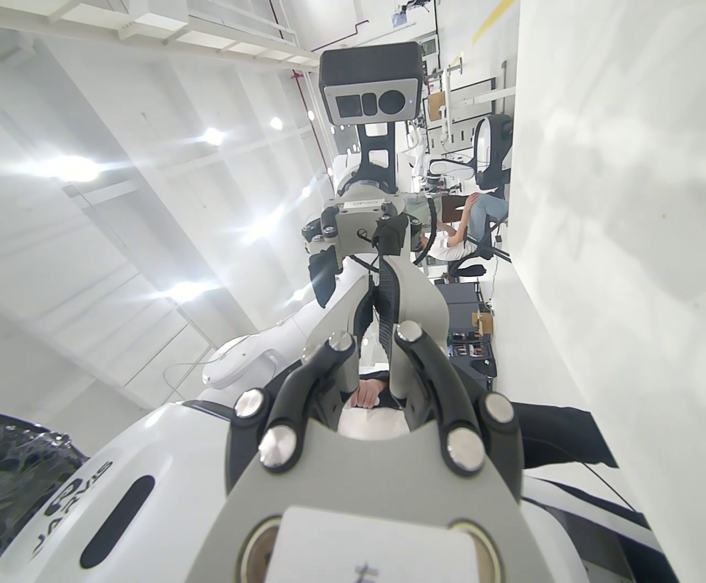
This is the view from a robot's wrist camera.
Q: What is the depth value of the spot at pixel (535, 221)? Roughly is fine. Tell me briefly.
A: Approximately 31 centimetres.
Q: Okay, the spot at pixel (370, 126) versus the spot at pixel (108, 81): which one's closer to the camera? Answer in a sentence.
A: That's the spot at pixel (370, 126).
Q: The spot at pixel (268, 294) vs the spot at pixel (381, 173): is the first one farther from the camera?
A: yes
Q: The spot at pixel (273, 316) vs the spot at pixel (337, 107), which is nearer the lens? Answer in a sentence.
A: The spot at pixel (337, 107) is closer.
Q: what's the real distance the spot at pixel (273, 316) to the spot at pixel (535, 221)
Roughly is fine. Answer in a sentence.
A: My estimate is 544 centimetres.
